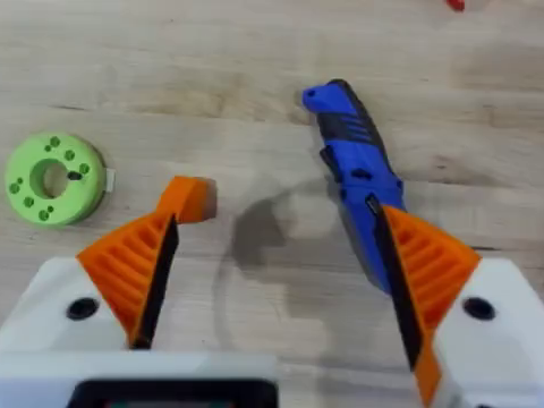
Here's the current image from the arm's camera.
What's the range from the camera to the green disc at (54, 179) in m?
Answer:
0.402
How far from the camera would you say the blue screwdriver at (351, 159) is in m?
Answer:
0.356
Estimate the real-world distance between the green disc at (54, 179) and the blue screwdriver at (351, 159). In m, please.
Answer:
0.284
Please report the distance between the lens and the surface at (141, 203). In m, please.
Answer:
0.400
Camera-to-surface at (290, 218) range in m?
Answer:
0.394
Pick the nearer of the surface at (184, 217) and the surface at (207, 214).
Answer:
surface at (184, 217)
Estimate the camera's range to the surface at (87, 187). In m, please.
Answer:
0.381
